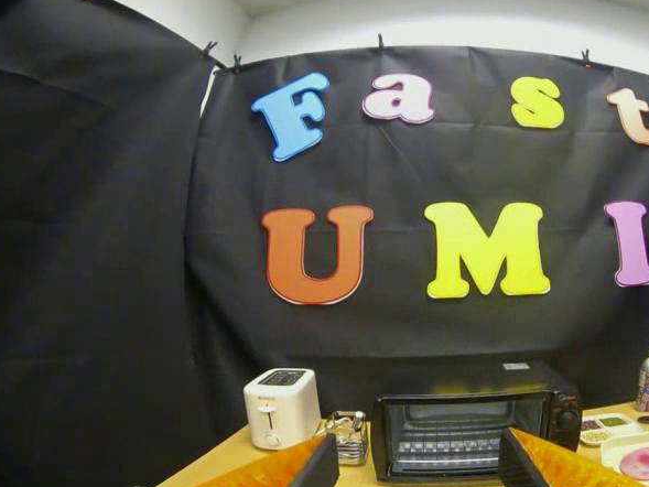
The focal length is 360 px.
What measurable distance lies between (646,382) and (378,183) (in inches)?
35.27

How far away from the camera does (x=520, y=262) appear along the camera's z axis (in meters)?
0.806

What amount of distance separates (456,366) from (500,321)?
0.574 ft

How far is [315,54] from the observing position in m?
1.090

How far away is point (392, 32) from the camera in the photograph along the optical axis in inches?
43.40

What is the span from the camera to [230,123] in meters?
1.077

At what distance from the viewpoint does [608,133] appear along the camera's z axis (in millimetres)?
785

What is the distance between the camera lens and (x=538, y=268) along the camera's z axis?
0.791 meters

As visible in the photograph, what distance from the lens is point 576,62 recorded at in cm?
88.5

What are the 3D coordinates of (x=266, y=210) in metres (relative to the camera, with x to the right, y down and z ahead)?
(-0.170, -0.107, 1.002)

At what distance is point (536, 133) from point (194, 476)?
127.6 centimetres

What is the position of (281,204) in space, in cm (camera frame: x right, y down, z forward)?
(-12.5, -12.6, 99.7)

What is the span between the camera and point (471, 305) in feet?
2.673

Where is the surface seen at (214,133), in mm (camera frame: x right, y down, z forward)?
(-377, -404, 1067)

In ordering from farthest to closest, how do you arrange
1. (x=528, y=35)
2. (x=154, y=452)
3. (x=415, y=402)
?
(x=528, y=35) → (x=154, y=452) → (x=415, y=402)

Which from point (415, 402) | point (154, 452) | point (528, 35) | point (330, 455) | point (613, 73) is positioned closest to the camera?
point (330, 455)

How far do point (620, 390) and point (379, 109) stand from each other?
3.888 ft

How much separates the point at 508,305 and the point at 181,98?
1189mm

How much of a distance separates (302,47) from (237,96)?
1.100 feet

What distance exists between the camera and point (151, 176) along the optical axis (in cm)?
88.0

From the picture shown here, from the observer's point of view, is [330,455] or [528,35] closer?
[330,455]

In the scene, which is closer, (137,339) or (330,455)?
(330,455)

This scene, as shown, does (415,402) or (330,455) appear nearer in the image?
(330,455)
